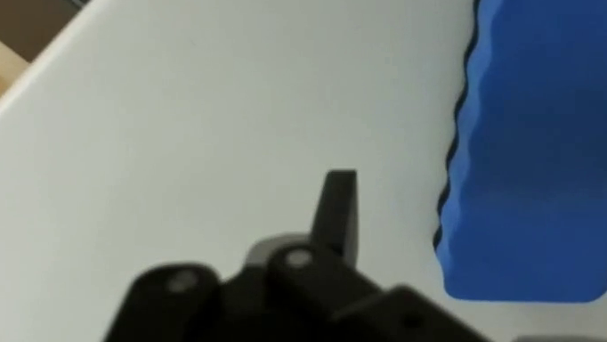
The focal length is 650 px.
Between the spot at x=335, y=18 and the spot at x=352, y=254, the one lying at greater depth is the spot at x=335, y=18.
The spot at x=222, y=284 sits 12 cm from the camera.
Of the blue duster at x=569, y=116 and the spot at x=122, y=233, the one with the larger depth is the spot at x=122, y=233.
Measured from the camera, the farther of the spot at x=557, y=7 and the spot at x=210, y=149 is the spot at x=210, y=149.
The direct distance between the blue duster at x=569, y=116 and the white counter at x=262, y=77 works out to 8 cm.
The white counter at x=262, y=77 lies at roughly 18 cm from the camera.
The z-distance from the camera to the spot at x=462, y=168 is 17 cm.
